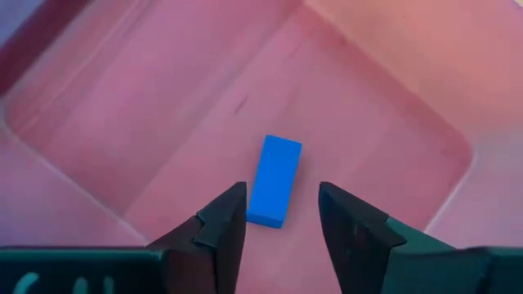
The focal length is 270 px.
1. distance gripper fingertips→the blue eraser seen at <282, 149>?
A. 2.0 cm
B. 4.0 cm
B
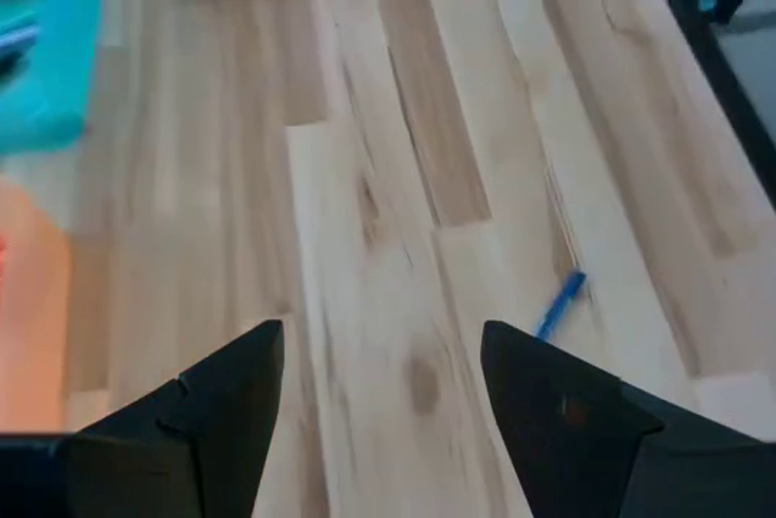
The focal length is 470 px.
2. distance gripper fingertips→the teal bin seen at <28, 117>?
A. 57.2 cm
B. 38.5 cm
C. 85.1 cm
B
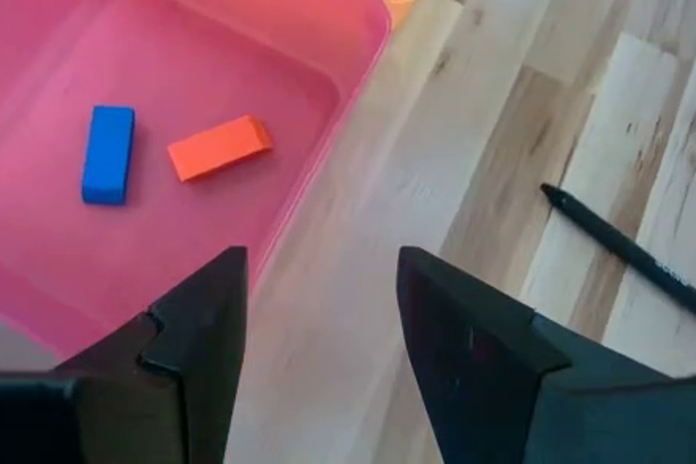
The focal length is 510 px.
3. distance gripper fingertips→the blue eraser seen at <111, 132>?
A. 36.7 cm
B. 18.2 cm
B
